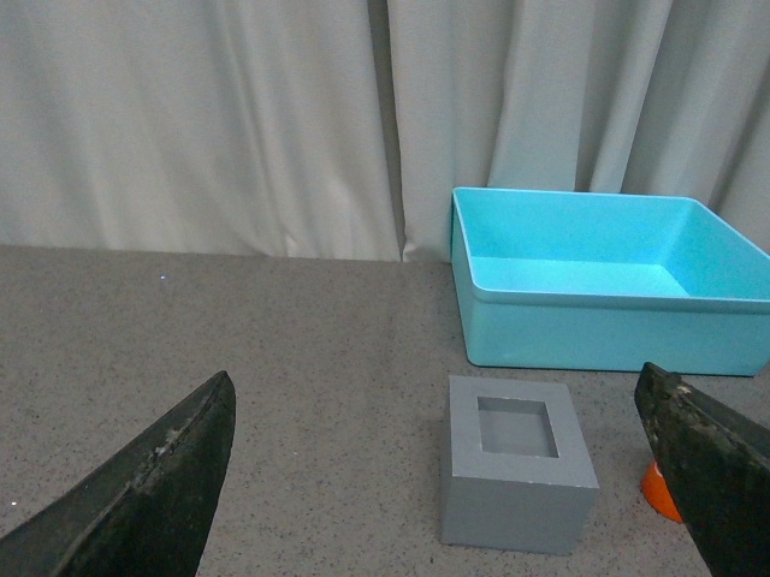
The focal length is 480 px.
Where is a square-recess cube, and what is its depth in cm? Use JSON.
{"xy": [517, 479], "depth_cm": 29.4}
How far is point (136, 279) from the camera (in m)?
0.613
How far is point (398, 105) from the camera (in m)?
0.537
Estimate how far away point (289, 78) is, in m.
0.550
